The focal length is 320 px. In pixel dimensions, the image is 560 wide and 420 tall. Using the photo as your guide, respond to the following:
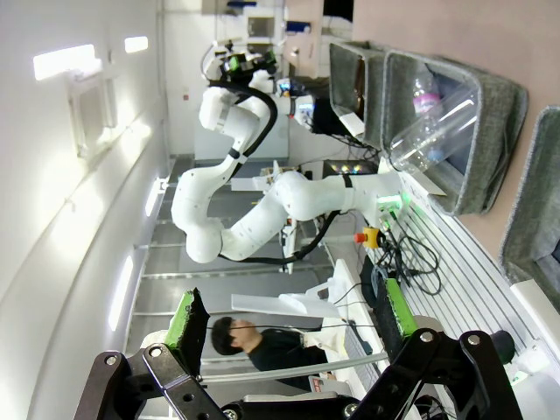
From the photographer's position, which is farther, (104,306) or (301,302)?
(104,306)

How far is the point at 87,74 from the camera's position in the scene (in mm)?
2518

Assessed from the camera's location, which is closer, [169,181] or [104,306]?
[104,306]

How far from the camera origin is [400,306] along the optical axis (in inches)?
4.40

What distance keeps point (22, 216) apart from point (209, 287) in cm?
218.9

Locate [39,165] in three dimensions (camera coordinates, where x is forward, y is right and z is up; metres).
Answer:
(1.892, -1.803, 0.380)

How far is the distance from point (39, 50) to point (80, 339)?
7.902 ft

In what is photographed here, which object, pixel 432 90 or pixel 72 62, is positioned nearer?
pixel 432 90

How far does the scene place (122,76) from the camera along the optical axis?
3.327 meters

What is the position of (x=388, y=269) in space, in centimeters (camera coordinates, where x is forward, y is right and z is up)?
(104.7, 37.5, -18.4)

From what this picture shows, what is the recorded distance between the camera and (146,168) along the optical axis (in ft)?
13.837

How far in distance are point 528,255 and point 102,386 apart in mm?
475

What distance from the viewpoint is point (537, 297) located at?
0.287 metres

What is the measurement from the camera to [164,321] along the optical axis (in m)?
3.046

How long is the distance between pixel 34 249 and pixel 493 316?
2547 mm

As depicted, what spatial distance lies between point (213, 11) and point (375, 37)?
15.564 feet

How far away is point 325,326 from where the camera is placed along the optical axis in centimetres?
139.1

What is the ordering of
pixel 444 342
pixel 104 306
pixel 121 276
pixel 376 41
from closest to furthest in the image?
pixel 444 342
pixel 376 41
pixel 104 306
pixel 121 276

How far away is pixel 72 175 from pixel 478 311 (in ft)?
9.560

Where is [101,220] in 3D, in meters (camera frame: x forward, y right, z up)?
(2.891, -1.805, -0.037)

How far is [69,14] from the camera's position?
2037 millimetres

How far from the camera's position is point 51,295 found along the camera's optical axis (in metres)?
1.923

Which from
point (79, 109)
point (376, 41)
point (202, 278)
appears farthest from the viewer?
point (202, 278)
